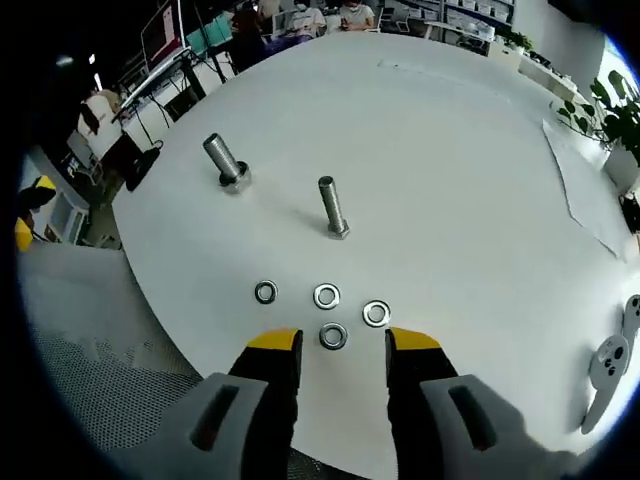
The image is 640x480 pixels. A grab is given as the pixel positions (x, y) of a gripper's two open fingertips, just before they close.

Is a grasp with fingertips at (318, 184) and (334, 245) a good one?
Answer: Yes

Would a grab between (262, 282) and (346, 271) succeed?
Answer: No

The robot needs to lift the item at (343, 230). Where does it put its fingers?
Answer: [[316, 235], [351, 190]]

